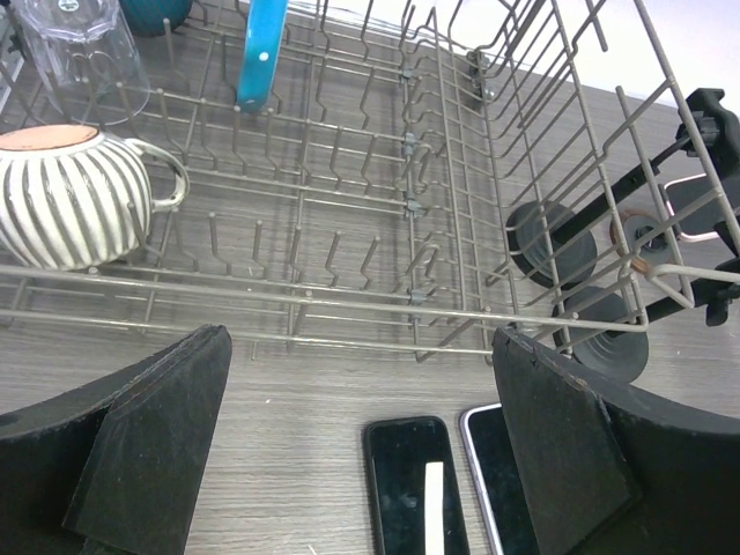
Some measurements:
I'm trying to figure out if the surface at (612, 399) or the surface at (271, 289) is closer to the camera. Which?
surface at (612, 399)
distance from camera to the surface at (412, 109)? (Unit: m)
0.548
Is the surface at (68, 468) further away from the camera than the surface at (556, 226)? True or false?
false
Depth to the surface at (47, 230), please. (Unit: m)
0.269
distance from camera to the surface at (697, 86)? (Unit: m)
0.720
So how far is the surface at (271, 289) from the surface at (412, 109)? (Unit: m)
0.290
